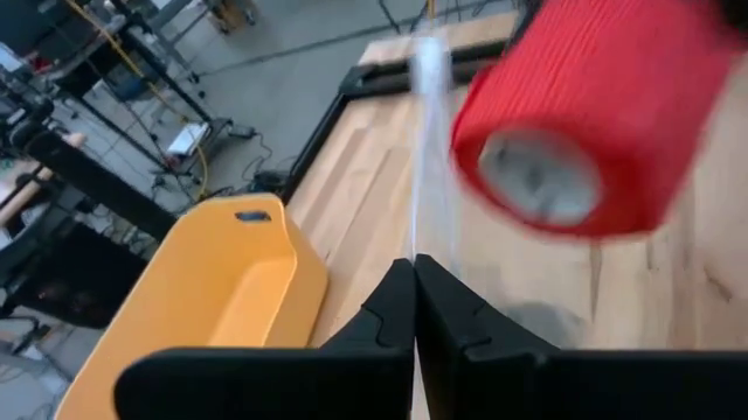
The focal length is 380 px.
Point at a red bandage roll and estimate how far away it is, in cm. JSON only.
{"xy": [582, 116], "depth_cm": 7.6}
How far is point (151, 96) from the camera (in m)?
2.861
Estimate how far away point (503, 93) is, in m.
0.089
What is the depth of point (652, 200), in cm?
8.2
